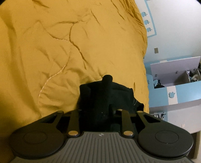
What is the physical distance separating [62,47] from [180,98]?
2.169 m

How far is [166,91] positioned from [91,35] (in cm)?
206.9

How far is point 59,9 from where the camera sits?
10.2cm

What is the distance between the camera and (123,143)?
0.054 meters

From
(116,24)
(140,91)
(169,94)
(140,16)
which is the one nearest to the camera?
(116,24)

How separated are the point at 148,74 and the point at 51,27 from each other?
237.3cm

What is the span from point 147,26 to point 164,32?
42.9cm

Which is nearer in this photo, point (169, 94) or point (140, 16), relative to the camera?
point (140, 16)

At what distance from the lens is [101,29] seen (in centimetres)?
22.9

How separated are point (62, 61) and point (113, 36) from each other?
26.8 cm

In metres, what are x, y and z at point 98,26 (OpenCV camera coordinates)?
(-0.007, -0.155, 0.219)

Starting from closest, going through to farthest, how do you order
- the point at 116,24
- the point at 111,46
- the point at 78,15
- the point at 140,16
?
1. the point at 78,15
2. the point at 111,46
3. the point at 116,24
4. the point at 140,16

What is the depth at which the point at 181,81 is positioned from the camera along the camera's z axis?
1953mm

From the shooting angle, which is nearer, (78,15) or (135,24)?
(78,15)

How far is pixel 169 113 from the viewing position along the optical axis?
6.010 feet

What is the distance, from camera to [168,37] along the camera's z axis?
4.956 feet

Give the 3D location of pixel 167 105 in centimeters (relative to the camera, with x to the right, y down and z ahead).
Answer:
(138.6, 46.1, 158.0)

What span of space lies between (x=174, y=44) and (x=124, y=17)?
1654 millimetres

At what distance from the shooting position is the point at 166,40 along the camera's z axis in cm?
157.9

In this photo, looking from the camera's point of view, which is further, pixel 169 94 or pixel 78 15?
pixel 169 94

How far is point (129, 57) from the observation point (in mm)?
487

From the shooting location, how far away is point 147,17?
1.282 metres

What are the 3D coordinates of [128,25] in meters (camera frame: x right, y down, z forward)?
(0.293, -0.649, 0.859)
